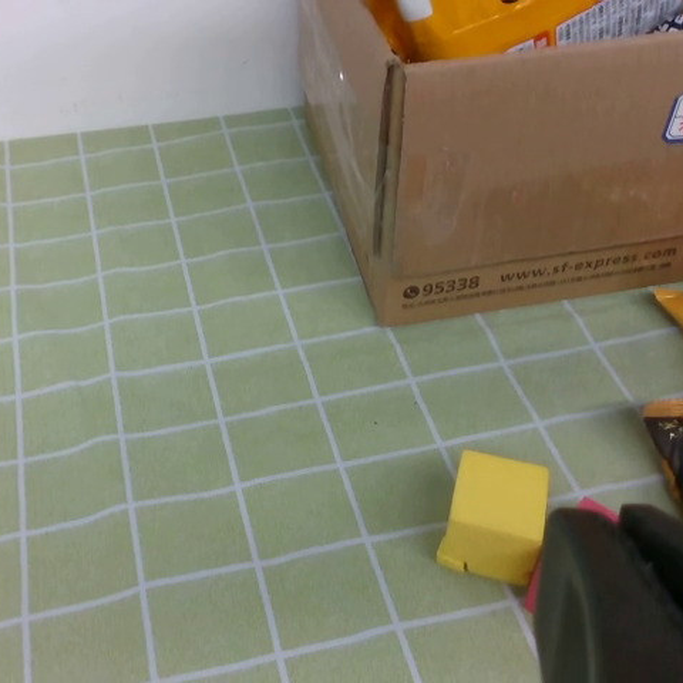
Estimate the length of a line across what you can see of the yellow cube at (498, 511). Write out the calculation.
Physical size ≈ 5.1 cm
Endpoints: (482, 576), (511, 460)
Size in the image = √((511 − 482)² + (576 − 460)²) = 120 px
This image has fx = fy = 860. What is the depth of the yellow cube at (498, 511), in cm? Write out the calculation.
Distance from the camera = focal length × physical size / size in the image = 860 × 5.1 / 120 = 36.5 cm
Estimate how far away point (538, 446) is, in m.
0.42
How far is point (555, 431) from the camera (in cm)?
42.6
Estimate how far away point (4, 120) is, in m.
0.61
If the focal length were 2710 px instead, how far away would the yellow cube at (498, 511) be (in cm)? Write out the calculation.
Distance from the camera = focal length × physical size / size in the image = 2710 × 5.1 / 120 = 115.2 cm
